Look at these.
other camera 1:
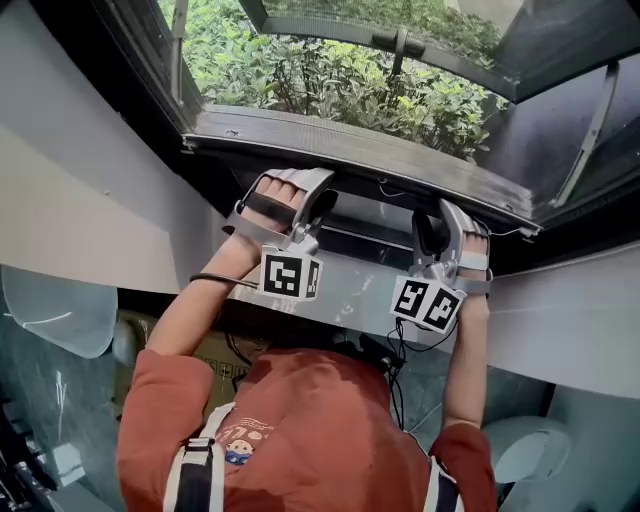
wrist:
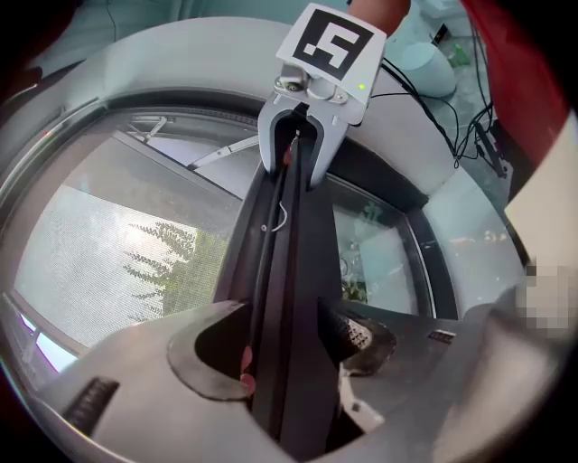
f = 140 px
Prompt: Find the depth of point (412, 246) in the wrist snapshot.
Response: 0.474 m.

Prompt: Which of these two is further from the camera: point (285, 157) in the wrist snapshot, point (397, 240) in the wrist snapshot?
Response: Point (397, 240) in the wrist snapshot.

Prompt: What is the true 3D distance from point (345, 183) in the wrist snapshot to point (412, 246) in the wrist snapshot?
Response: 0.412 m.

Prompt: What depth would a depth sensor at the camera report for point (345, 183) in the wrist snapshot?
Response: 0.480 m.

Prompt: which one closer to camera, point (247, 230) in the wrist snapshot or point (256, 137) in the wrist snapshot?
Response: Point (247, 230) in the wrist snapshot.

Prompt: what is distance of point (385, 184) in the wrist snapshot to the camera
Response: 0.455 m.

